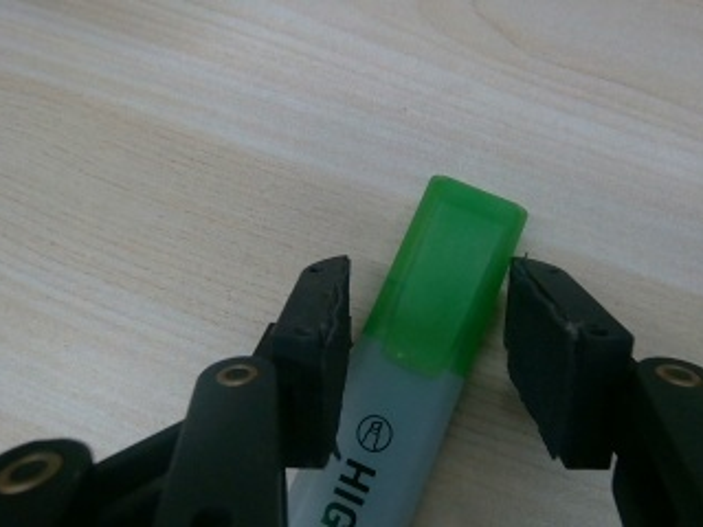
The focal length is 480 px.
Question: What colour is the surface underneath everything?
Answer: It is a pale beige colour.

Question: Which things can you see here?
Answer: A highlighter, two gripper fingers and a wood-grain surface are in view.

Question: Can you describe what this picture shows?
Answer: A highlighter with a green end lies on a light wood-grain surface between the two black fingers of a gripper.

Question: Check whether the distance from the camera to the green-capped highlighter at pixel (x=440, y=297) is below 6 cm.
Answer: No

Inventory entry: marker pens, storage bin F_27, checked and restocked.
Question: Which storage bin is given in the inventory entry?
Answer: Bin F_27

